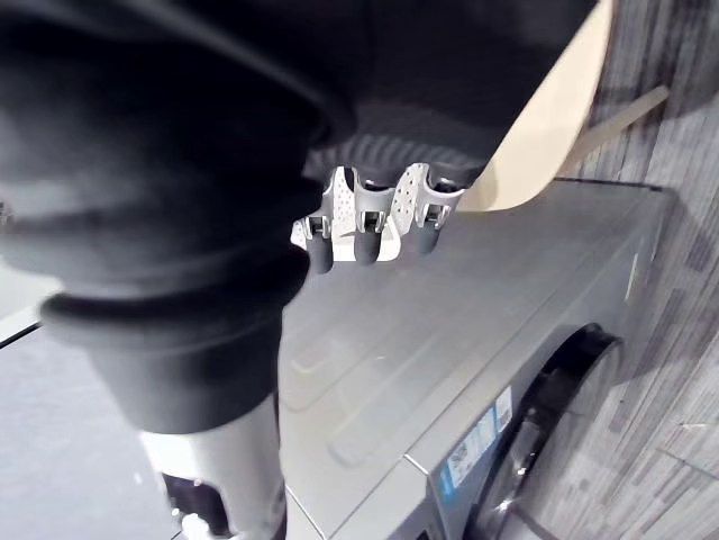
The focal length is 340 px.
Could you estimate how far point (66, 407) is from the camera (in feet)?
2.104

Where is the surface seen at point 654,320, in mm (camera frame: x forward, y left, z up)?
(753, -675, -79)

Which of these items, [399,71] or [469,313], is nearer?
[399,71]

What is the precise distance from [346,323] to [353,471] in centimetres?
21.8

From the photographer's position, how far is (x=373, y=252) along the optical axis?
0.616 ft

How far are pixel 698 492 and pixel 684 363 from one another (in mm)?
498

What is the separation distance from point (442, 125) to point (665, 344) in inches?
39.23

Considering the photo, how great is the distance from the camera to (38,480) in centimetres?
65.3

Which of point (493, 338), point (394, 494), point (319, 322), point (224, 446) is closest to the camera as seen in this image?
point (224, 446)

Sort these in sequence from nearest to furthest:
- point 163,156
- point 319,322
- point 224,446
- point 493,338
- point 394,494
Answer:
1. point 163,156
2. point 224,446
3. point 394,494
4. point 493,338
5. point 319,322

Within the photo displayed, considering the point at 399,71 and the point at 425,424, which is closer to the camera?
the point at 399,71

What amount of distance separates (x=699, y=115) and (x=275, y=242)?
2.523 feet

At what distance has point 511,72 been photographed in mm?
62

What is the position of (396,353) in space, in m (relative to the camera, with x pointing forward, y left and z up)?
(0.451, -0.060, -0.092)

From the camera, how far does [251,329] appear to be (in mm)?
58

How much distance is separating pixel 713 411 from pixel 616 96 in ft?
2.465

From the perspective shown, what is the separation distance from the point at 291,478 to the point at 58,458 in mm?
608

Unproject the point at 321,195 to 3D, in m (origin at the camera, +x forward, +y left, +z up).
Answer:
(0.069, 0.006, 0.018)

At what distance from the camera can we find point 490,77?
0.062 m

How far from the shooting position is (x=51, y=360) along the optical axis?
1.963 ft

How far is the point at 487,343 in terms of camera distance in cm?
41.7

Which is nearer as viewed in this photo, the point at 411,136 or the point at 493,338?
the point at 411,136

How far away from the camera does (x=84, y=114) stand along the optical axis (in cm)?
3.7
